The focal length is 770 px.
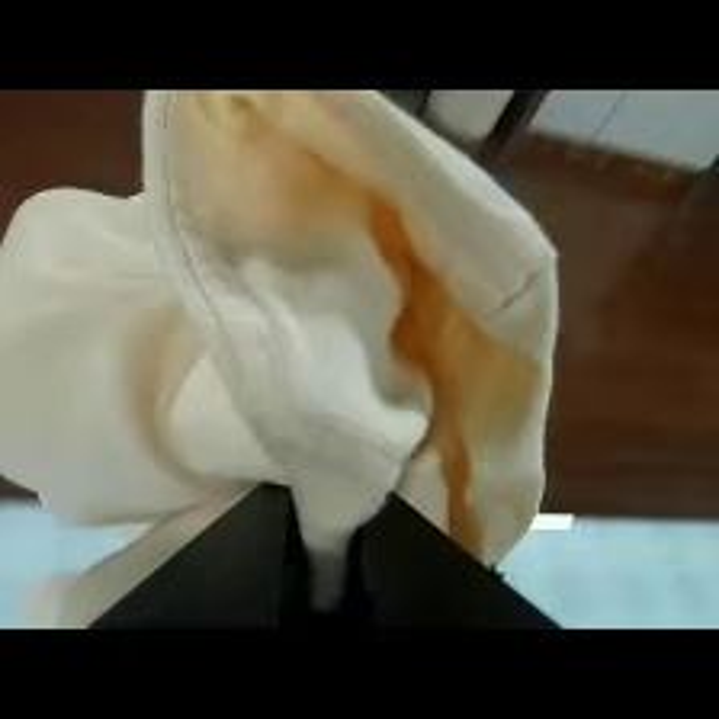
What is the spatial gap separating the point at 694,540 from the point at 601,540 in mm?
129

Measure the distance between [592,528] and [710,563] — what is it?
14.8 cm

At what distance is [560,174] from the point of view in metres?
3.129

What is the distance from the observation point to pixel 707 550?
86.2 centimetres

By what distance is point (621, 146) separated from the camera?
3420 millimetres

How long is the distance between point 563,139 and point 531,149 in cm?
24.1

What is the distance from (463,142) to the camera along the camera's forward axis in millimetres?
3225

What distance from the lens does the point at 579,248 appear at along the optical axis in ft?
9.085

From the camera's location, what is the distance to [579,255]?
2.736 metres

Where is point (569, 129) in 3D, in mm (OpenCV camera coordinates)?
(1014, -1048, 3331)

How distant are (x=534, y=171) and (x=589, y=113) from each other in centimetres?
46.6

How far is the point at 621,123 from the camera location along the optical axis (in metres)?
3.338

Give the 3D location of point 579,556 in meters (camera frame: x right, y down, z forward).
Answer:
(0.252, 0.191, 0.794)

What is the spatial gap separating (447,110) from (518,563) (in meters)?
2.697

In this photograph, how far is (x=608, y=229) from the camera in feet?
9.654

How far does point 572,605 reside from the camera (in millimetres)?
753

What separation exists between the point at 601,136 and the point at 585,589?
3031 mm

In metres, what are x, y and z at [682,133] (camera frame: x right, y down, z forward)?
(1.528, -1.054, 3.397)
